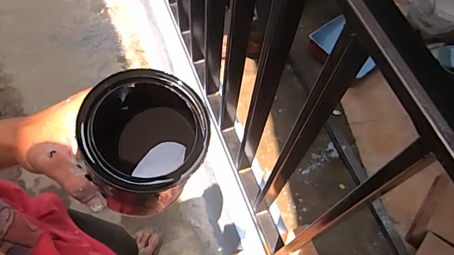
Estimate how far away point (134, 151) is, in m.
0.31
